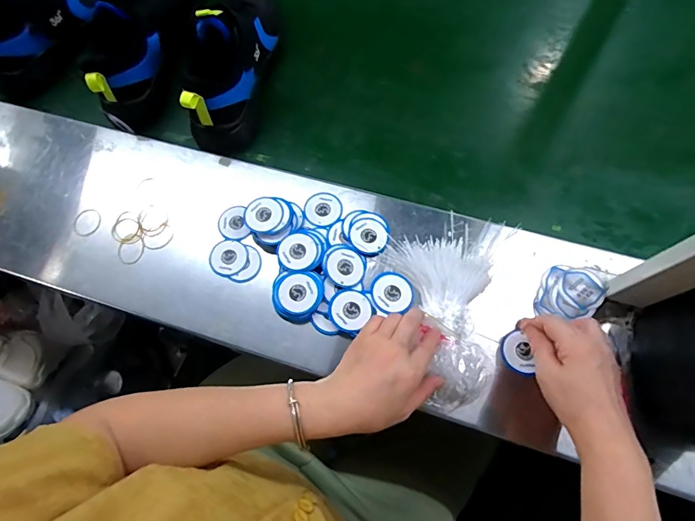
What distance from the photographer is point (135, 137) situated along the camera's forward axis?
1.929 feet

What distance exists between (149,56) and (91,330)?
50.7 centimetres

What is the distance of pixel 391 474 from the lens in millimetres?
646

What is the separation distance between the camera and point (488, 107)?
650 mm

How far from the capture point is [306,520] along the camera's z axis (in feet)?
1.131

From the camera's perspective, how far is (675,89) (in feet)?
2.186

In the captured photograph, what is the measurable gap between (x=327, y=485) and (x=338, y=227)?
33.2 cm

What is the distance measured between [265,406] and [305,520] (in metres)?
0.094

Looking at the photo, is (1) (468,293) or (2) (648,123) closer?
(1) (468,293)

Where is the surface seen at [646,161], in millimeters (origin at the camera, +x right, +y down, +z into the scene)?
(393, -132, 608)

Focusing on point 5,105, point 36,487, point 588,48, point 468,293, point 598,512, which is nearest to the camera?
point 36,487

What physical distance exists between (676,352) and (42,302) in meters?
0.895

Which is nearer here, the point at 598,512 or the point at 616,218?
the point at 598,512

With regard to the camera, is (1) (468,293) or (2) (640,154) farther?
(2) (640,154)

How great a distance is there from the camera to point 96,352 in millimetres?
790

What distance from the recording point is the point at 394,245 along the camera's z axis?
0.520m

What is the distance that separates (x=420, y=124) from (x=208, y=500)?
542mm

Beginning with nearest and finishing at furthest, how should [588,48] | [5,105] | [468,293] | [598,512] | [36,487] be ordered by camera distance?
[36,487] → [598,512] → [468,293] → [5,105] → [588,48]

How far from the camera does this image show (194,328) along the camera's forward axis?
0.487 meters

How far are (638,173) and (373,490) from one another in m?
0.542

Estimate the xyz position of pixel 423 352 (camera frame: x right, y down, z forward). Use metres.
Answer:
(0.073, 0.090, 0.433)

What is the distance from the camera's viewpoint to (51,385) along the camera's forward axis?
29.17 inches

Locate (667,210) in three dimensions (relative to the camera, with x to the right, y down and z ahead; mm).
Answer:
(383, -60, 556)
